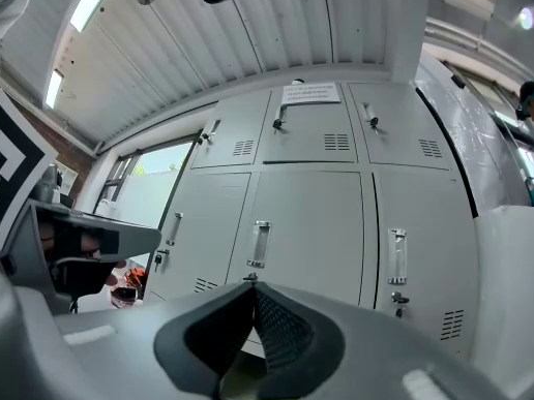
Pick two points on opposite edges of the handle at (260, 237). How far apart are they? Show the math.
Actual size ≈ 10.4 cm
Opposite edges: (255, 266), (263, 221)
Size in pixels = √((263 - 255)² + (266 - 221)²) = 46 px
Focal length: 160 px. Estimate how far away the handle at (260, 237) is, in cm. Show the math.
Depth = focal length × actual size / size in pixels = 160 × 10.4 / 46 = 36.2 cm
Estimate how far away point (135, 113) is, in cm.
195.4
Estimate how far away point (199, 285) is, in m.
0.36
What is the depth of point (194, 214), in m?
0.45
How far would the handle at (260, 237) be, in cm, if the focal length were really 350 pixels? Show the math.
Depth = focal length × actual size / size in pixels = 350 × 10.4 / 46 = 79.1 cm
